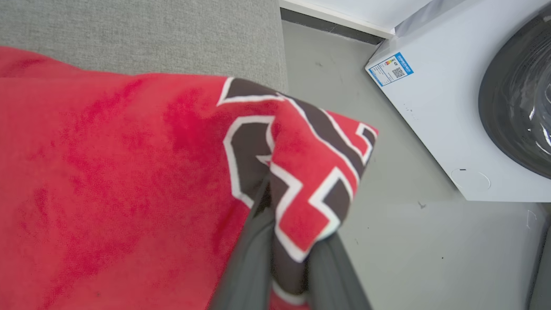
- Who's farther from the camera here, the white washing machine at (448, 109) or the garment at (81, 198)?
- The white washing machine is farther.
- Could you estimate how far the spot at (150, 195) is from the camera?
- That's 5.3 inches.
- Give me the depth of the spot at (185, 177).
- Around 5.5 inches.
- Please tell me the depth of the spot at (173, 36) as seen from the camera.
- Estimated at 7.3 inches.
- Say the depth of the spot at (122, 187).
- I'd estimate 5.2 inches.
